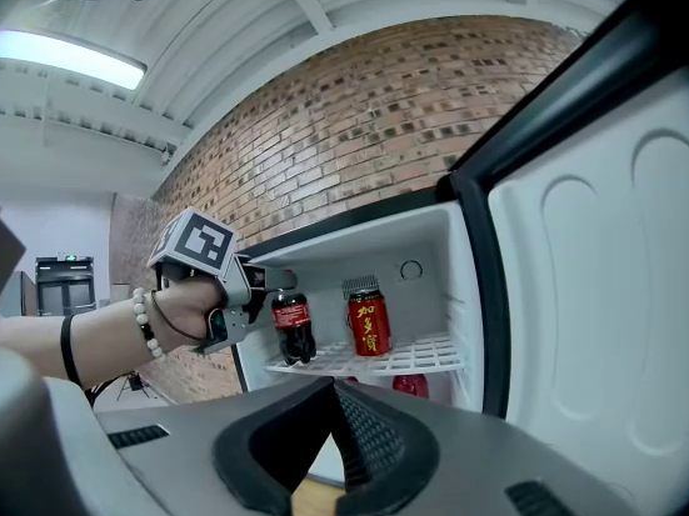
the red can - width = 0.064 metres.
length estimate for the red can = 0.114 metres.
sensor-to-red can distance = 0.297 metres.
